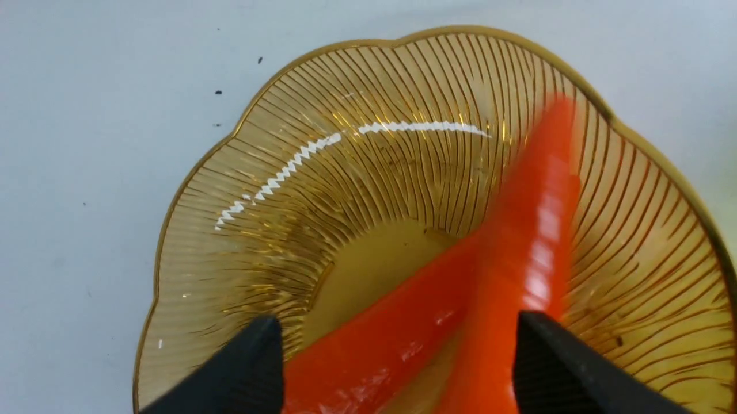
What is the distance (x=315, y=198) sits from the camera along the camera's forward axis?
24.5 centimetres

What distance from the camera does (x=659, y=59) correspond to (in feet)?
0.60

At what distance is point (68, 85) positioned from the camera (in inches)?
15.61

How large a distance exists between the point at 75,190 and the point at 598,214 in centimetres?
34.6

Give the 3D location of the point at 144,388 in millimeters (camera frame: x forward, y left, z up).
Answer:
(247, 110, -81)

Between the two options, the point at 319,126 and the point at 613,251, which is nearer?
the point at 613,251

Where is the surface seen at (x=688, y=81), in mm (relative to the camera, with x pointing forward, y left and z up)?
(178, -105, 46)

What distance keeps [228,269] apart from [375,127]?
10.4cm

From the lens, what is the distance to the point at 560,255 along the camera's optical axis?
165mm

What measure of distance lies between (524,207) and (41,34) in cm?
45.2

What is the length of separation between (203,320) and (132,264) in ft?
0.29

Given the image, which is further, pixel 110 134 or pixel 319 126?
pixel 110 134

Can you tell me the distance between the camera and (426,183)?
218 mm

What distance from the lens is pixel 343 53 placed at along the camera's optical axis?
219mm

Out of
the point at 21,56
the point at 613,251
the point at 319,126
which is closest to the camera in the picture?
the point at 613,251

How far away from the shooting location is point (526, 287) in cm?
16.3

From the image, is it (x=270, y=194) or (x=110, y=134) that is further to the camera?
(x=110, y=134)

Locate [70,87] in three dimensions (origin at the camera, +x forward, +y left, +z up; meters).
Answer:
(0.395, 0.233, 0.098)

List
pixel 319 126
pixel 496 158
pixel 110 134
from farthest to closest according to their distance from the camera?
pixel 110 134 → pixel 319 126 → pixel 496 158

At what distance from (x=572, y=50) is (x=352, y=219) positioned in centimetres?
11.5

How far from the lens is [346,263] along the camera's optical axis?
0.783 ft

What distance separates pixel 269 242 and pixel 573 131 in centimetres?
14.9

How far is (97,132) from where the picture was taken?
363mm
